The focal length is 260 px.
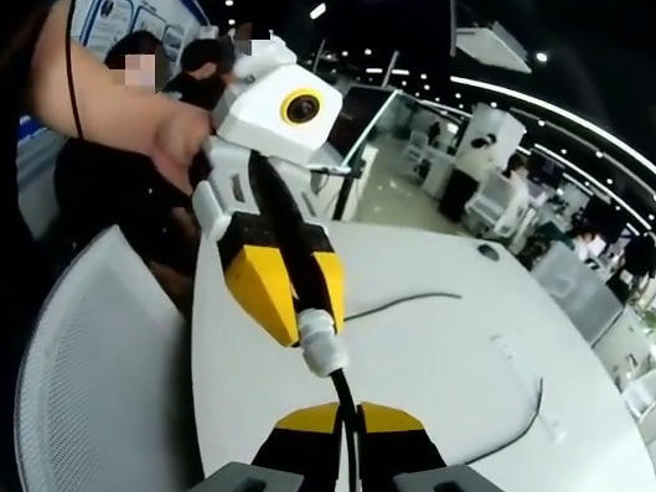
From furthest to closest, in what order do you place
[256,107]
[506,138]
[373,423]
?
1. [506,138]
2. [256,107]
3. [373,423]

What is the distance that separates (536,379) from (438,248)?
1.612ft

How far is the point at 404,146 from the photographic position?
15.535 feet

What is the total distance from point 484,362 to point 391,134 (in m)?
5.359

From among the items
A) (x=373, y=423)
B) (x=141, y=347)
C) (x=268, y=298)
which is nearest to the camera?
(x=373, y=423)

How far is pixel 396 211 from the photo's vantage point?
117.66 inches

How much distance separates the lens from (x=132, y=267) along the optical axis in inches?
10.82

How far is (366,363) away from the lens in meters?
0.362

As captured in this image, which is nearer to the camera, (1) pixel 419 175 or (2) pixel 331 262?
(2) pixel 331 262

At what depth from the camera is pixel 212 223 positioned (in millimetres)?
124

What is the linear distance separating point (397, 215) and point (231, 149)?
290.7cm

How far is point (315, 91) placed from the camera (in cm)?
15.1

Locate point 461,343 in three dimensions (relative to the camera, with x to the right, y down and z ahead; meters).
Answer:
(0.266, 0.189, 0.446)

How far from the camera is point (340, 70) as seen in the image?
4.254 meters

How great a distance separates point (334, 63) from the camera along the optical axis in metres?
4.172

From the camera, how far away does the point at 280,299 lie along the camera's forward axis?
0.381 feet

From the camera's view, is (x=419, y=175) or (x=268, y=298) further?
(x=419, y=175)

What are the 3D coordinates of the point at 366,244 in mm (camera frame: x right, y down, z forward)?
(97, -4, 659)

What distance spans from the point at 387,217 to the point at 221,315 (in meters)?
2.581

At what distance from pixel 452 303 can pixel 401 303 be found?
0.149m

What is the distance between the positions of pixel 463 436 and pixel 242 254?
397 mm

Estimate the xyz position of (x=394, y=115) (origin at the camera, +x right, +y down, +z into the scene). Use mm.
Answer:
(1333, -2735, 4855)

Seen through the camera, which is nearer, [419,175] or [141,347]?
[141,347]
